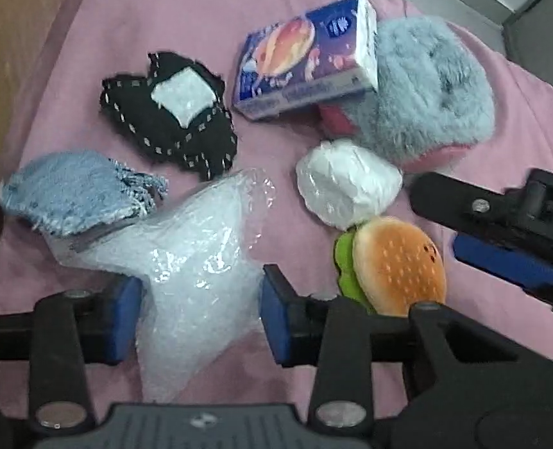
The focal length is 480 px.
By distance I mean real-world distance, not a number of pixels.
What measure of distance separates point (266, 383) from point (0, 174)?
0.137 m

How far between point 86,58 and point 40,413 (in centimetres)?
19.0

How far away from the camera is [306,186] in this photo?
0.735 feet

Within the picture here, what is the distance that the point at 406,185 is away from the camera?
0.827 ft

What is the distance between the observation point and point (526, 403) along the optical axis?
0.064 metres

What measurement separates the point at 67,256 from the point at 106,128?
0.077 metres

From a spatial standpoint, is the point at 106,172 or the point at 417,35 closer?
the point at 106,172

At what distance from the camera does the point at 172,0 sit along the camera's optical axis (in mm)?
238

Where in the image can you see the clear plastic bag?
(195,272)

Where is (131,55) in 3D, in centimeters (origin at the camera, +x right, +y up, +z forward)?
(-7.1, 8.4, 21.8)

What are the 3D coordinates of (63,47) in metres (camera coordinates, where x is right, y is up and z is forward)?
(-0.102, 0.085, 0.202)

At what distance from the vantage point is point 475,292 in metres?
0.256

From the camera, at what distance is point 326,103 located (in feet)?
0.730

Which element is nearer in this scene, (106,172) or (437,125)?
(106,172)

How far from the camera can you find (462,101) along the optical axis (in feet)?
0.727

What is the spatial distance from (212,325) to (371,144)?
0.124 m

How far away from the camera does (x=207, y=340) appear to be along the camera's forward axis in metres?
0.142

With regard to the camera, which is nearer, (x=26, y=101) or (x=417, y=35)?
(x=26, y=101)
